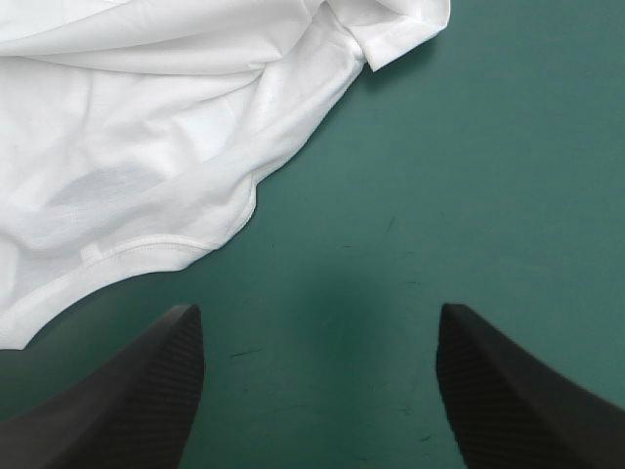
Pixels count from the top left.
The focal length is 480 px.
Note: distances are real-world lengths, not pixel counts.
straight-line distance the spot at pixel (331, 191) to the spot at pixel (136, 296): 164 millimeters
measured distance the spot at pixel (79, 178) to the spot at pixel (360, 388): 257 millimeters
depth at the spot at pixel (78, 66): 378 millimeters
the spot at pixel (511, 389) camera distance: 82 millimeters
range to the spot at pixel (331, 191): 362 millimeters
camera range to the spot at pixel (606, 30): 366 millimeters
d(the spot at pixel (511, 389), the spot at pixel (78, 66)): 392 millimeters
